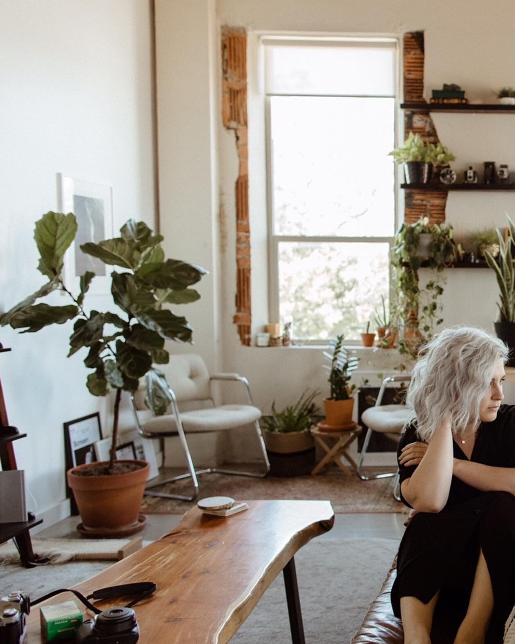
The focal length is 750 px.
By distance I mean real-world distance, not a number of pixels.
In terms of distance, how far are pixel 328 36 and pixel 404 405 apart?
9.42 ft

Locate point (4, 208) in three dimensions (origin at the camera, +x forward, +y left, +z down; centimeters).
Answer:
(368, 124, -56)

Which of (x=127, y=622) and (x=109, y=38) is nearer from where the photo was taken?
(x=127, y=622)

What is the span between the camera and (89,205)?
15.1 ft

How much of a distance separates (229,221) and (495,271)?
2.15m

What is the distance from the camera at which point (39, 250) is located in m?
3.69

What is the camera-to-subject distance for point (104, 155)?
15.7 ft

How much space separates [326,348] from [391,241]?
100cm

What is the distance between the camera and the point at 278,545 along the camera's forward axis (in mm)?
2348

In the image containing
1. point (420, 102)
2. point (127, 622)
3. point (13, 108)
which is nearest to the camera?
point (127, 622)

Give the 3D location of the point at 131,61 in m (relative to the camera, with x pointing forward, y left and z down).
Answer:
(5.17, 0.87, -1.80)

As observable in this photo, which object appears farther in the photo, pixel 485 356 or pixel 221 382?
pixel 221 382

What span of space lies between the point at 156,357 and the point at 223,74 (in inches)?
105

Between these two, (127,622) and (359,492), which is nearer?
(127,622)

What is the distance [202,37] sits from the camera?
5451mm

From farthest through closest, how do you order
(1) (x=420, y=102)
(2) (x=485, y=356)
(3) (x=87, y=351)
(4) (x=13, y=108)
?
(1) (x=420, y=102) > (3) (x=87, y=351) > (4) (x=13, y=108) > (2) (x=485, y=356)

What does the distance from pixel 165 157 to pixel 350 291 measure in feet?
5.77

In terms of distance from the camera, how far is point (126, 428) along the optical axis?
16.5 feet

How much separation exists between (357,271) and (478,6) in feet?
7.10

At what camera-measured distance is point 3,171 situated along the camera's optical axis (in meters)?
3.66

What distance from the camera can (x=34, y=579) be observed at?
3.31m

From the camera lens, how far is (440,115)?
220 inches

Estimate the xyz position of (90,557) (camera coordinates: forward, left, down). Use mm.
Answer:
(3571, 798, 1124)
